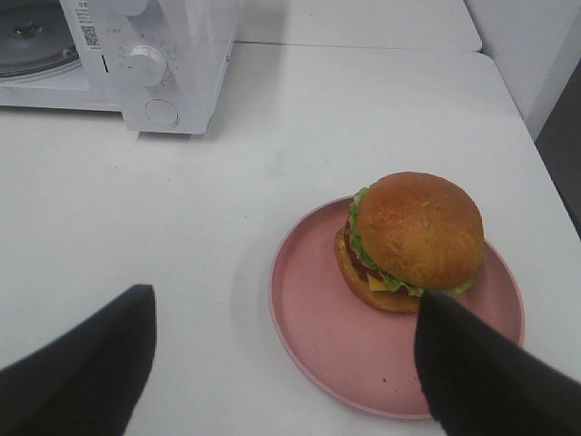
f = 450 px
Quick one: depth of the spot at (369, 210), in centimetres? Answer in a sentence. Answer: Measured from the camera, the spot at (369, 210) is 33.6 centimetres away.
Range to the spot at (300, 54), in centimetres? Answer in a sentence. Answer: The spot at (300, 54) appears at a camera distance of 67.1 centimetres.
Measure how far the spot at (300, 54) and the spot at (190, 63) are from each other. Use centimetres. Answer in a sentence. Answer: A straight line from the spot at (300, 54) to the spot at (190, 63) would be 25.5 centimetres long.
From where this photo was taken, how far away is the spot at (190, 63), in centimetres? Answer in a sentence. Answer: The depth of the spot at (190, 63) is 45.9 centimetres.
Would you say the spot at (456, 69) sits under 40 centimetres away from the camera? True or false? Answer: False.
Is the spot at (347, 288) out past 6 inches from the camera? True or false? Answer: True.
